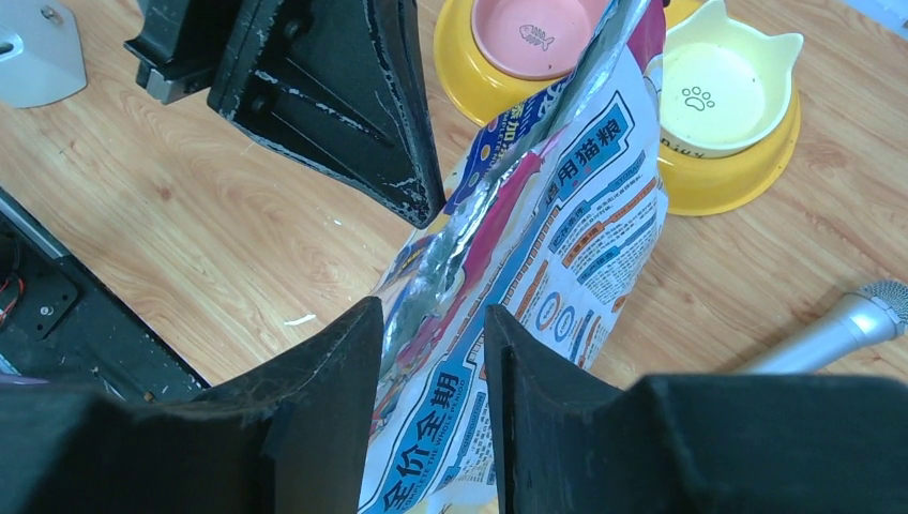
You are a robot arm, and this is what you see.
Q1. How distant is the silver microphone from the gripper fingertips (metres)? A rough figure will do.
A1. 0.43

